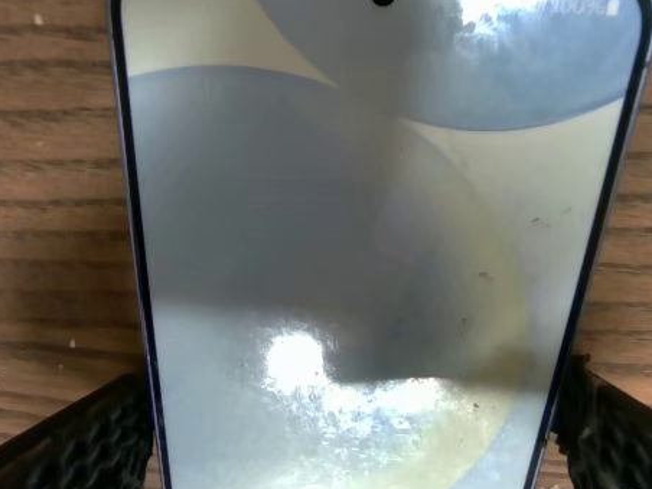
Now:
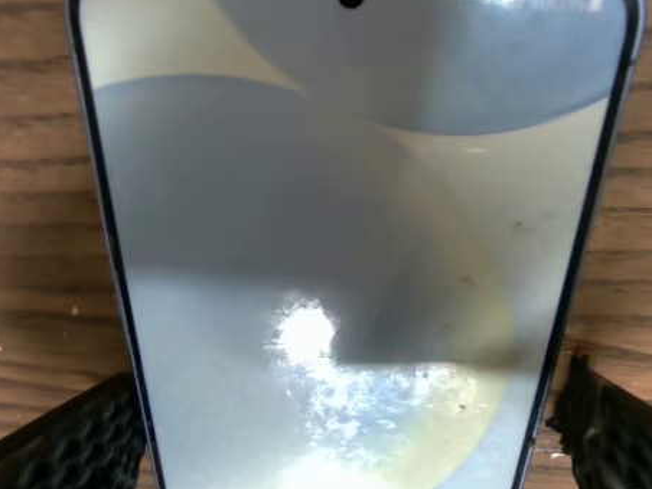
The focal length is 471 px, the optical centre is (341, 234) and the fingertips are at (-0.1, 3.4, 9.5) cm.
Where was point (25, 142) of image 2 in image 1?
[37, 184]
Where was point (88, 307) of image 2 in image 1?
[86, 341]
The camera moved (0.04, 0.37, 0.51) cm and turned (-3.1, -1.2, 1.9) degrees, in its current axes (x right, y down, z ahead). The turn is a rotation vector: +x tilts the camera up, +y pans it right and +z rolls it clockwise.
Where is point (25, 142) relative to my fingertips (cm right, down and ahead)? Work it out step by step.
Same point in image 1: (37, 184)
Lens distortion: small
With the camera's turn undone = (37, 184) rotated by (3.1, 1.2, -1.9) degrees = (47, 169)
Shift in y = 169 - 142 = 27 px
Pixels from centre = 169 - 234 = -65 px
Depth = (focal length × move down - pixels from centre × move ahead) / shift = (471 × 0.37 - (-65) × 0.51) / 27 = (174.27 - (-33.15)) / 27 = 207.42 / 27 = 7.7 cm
Right of the camera = (x - centre x) × depth / focal length = (25 - 341) × 7.7 / 471 = -5.2 cm
Down from the camera = (y - centre y) × depth / focal length = (142 - 234) × 7.7 / 471 = -1.5 cm
From the fingertips = (right, down, depth) - fingertips = (-5.2, -1.5, 7.7) - (-0.1, 3.4, 9.5) = (-5.1, -4.9, -1.8) cm
Between the fingers? no
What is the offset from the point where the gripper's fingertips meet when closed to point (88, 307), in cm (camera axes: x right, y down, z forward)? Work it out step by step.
Same point in image 1: (86, 341)
Lens distortion: small, but the parallax is too slight for a reliable depth
Estimated depth ≈ 8.9 cm
Right of the camera = (x - centre x) × depth / focal length = (88 - 341) × 8.9 / 471 = -4.8 cm
Down from the camera = (y - centre y) × depth / focal length = (307 - 234) × 8.9 / 471 = 1.4 cm
From the fingertips = (right, down, depth) - fingertips = (-4.8, 1.4, 8.9) - (-0.1, 3.4, 9.5) = (-4.7, -2.0, -0.6) cm
Between the fingers? no
